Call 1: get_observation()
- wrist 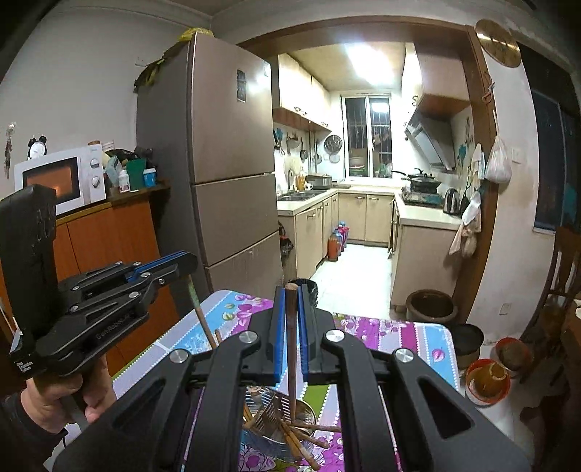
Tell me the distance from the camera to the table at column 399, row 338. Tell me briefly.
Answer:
Roughly 49.1 centimetres from the viewpoint.
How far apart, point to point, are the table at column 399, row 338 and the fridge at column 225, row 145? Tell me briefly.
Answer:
approx 95.3 centimetres
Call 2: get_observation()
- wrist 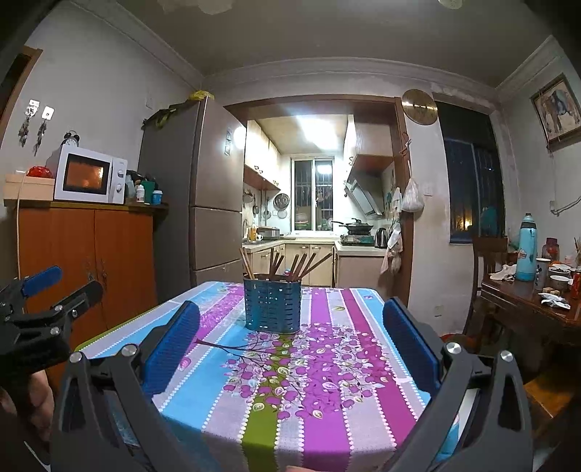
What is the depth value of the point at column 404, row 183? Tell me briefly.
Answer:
The depth is 155.6 centimetres.
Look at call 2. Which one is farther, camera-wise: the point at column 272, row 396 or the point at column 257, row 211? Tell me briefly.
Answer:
My answer is the point at column 257, row 211.
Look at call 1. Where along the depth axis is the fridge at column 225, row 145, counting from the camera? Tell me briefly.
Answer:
Depth: 87.4 centimetres.
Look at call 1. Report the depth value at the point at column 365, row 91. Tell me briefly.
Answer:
The depth is 268.7 centimetres.
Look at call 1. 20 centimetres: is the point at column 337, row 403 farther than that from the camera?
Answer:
yep
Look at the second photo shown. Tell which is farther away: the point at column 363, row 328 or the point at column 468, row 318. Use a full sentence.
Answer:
The point at column 468, row 318 is the more distant one.
